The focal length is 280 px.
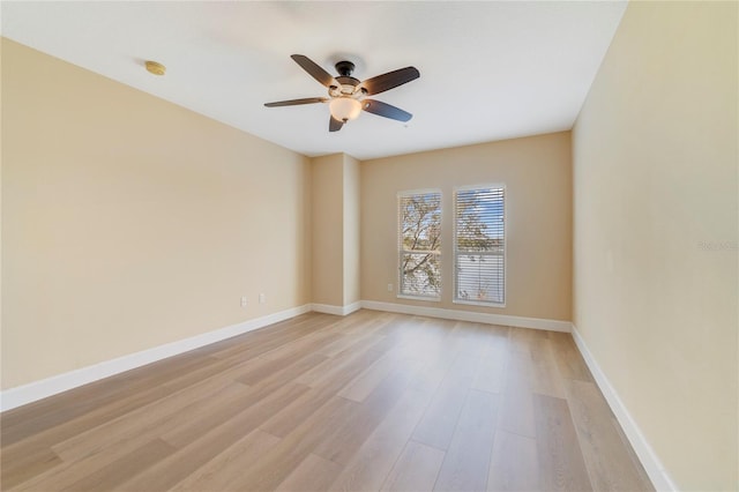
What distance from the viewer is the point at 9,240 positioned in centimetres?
205

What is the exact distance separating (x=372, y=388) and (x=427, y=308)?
2465 millimetres

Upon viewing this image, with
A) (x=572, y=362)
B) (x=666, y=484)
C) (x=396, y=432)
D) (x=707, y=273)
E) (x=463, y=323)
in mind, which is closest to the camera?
(x=707, y=273)

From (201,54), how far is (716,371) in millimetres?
3459

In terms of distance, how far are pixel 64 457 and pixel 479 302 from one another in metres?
4.39

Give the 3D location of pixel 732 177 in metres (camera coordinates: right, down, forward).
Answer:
(1.22, -0.23, 0.95)

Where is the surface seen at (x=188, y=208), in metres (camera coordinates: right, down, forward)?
(-2.04, -0.42, 3.18)

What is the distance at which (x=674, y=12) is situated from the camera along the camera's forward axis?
1271mm

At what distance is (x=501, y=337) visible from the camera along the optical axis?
3.60m

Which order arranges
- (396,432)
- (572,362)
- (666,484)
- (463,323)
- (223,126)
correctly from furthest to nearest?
(463,323)
(223,126)
(572,362)
(396,432)
(666,484)

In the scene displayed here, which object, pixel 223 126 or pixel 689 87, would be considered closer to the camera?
pixel 689 87

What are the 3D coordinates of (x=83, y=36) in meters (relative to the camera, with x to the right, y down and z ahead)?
(-2.06, -1.51, 2.04)

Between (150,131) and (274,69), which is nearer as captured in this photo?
(274,69)

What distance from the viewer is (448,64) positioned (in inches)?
91.8

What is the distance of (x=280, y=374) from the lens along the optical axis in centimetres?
262

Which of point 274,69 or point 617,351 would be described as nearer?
point 617,351

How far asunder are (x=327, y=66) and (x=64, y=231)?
101 inches

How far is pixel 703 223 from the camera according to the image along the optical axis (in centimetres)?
110

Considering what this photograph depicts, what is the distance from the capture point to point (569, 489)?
139 centimetres

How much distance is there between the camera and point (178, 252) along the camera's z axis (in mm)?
3084

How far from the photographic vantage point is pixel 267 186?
4.17 metres

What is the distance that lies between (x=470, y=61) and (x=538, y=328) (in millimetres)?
3470

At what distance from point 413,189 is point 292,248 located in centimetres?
226
